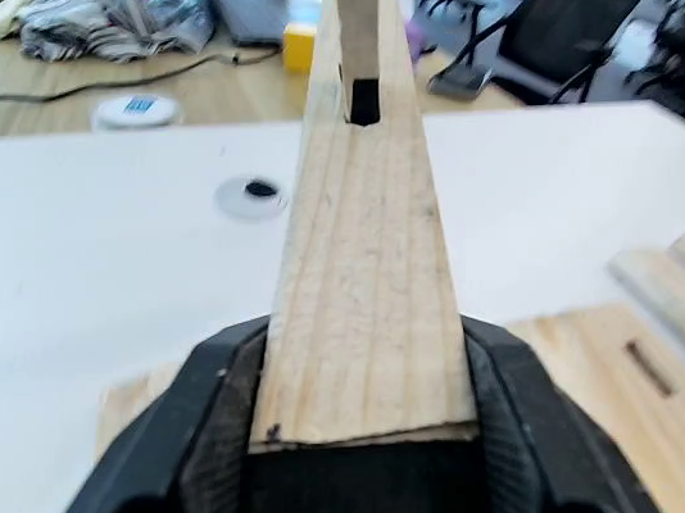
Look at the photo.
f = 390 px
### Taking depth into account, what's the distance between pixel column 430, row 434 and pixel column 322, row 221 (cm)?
5.8

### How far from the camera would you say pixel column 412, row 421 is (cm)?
6.9

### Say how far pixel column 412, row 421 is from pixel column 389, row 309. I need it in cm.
2.4

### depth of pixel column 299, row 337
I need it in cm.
8.1

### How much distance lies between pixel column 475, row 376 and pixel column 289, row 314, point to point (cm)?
4.1

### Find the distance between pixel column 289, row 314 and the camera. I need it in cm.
8.5

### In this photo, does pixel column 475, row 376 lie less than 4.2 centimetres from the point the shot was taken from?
no

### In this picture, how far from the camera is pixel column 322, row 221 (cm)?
10.2

